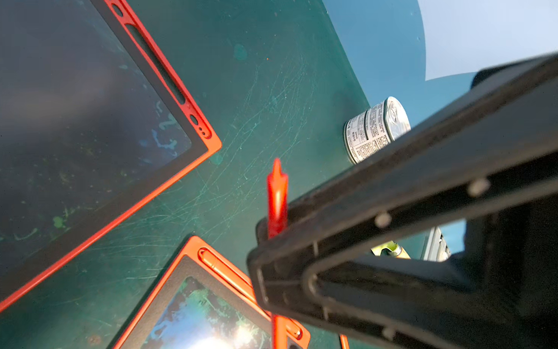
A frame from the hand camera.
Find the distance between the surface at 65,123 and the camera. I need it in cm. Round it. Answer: ~15 centimetres
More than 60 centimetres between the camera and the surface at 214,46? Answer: no
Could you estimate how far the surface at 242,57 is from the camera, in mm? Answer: ~261 millimetres
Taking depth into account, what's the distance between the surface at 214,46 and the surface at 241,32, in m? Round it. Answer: ~0.04 metres
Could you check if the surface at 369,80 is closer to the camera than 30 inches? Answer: yes
